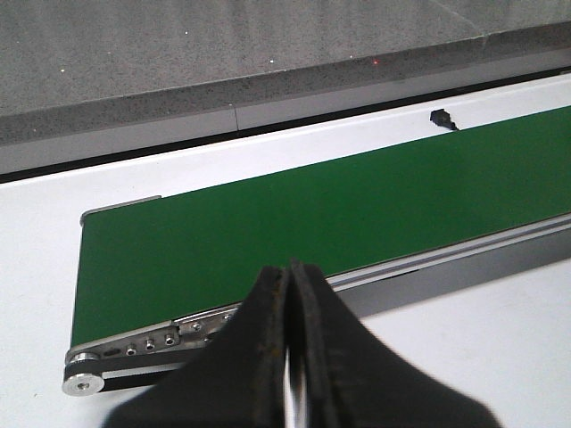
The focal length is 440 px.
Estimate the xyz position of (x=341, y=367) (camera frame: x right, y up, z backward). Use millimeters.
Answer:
(9, -28, -70)

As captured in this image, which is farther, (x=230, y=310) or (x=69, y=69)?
(x=69, y=69)

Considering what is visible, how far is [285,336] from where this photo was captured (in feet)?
0.32

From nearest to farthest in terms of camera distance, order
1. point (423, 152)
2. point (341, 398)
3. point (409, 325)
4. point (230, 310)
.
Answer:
point (341, 398), point (230, 310), point (409, 325), point (423, 152)

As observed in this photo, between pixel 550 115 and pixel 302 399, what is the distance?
53.1cm

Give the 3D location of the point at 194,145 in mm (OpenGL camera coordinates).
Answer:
(-135, 71, -641)

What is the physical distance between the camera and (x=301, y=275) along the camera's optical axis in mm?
109

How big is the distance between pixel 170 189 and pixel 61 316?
7.76 inches

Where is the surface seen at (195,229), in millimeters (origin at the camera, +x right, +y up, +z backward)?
(-85, -33, -412)

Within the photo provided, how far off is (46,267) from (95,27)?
0.46 m

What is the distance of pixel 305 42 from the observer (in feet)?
2.13

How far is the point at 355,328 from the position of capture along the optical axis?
84 millimetres

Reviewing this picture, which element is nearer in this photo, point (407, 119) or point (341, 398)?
point (341, 398)

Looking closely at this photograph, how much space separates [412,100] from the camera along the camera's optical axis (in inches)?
27.10

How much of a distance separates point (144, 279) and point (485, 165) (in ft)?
1.15

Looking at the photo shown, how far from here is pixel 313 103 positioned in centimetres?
64.4

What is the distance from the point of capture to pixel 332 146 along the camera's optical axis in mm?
612

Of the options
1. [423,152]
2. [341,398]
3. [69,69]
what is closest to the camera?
[341,398]

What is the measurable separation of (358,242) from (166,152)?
35.9cm

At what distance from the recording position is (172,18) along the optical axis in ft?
2.50

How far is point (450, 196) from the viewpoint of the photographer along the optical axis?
0.42m

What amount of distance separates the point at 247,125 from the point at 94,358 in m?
0.40

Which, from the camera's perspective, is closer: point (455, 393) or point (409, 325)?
point (455, 393)
